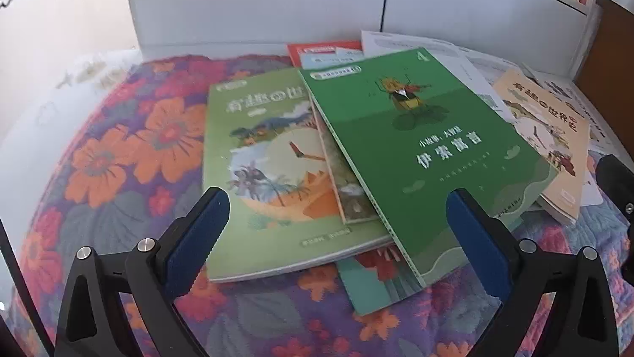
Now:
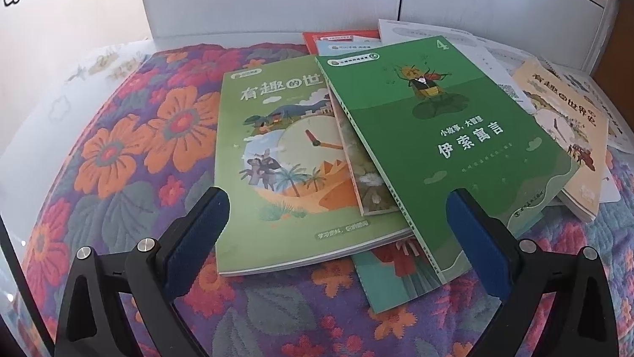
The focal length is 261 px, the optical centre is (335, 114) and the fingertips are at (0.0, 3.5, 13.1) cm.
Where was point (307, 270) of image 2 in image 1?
[294, 276]
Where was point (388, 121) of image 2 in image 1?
[369, 133]
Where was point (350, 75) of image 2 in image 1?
[332, 88]
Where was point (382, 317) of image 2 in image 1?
[367, 319]
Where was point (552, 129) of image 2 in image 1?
[532, 136]
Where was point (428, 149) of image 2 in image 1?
[407, 160]
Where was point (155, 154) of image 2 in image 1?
[144, 164]
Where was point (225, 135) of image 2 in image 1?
[212, 146]
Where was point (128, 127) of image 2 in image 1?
[117, 138]
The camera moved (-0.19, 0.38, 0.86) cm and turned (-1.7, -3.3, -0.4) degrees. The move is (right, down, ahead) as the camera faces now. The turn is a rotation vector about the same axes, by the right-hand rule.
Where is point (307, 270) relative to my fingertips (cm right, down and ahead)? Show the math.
In image 1: (294, 276)
Lens distortion: too large to triangulate
Estimated depth ≈ 14.3 cm
Right of the camera ≈ -1.8 cm
Down from the camera ≈ 9.9 cm
Offset = (right, down, depth) - fingertips = (-1.8, 9.9, 14.3) - (0.0, 3.5, 13.1) = (-1.8, 6.4, 1.2) cm
Between the fingers? no
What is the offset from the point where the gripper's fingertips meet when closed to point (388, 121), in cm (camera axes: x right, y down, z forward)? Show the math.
In image 1: (369, 133)
Lens distortion: small
With the camera's turn undone = (369, 133) rotated by (1.7, 3.3, 0.4) degrees = (384, 126)
Shift in y = 126 - 121 = 5 px, too small to triangulate
Estimated depth ≈ 19.7 cm
Right of the camera = (x - centre x) · depth / focal length = (388 - 335) · 19.7 / 261 = 4.0 cm
Down from the camera = (y - centre y) · depth / focal length = (121 - 114) · 19.7 / 261 = 0.5 cm
Offset = (right, down, depth) - fingertips = (4.0, 0.5, 19.7) - (0.0, 3.5, 13.1) = (4.0, -3.0, 6.6) cm
Between the fingers? no
